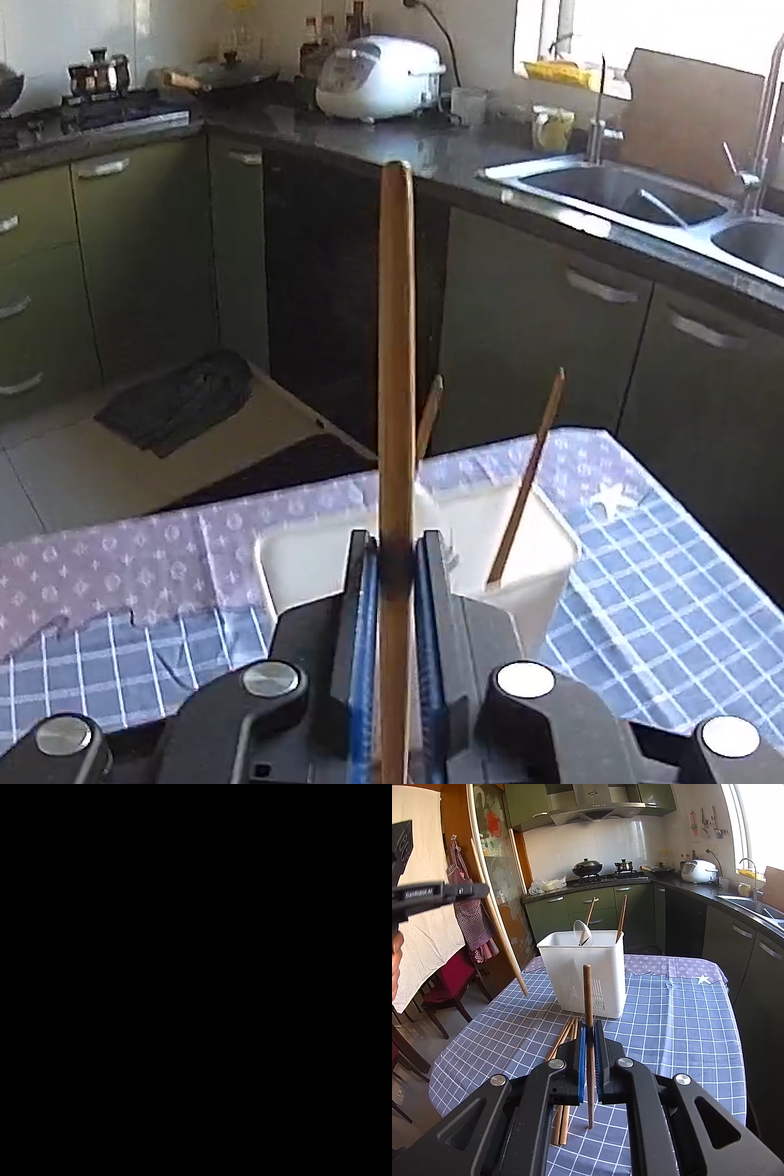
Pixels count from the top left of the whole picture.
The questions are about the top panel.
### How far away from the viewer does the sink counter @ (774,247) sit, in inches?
41.7

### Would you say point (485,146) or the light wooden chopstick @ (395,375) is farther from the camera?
point (485,146)

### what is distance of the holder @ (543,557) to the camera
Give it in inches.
12.0

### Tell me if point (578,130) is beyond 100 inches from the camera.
No.

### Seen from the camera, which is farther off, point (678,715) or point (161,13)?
point (161,13)

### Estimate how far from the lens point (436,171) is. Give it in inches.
46.2

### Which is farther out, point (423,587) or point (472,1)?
point (472,1)

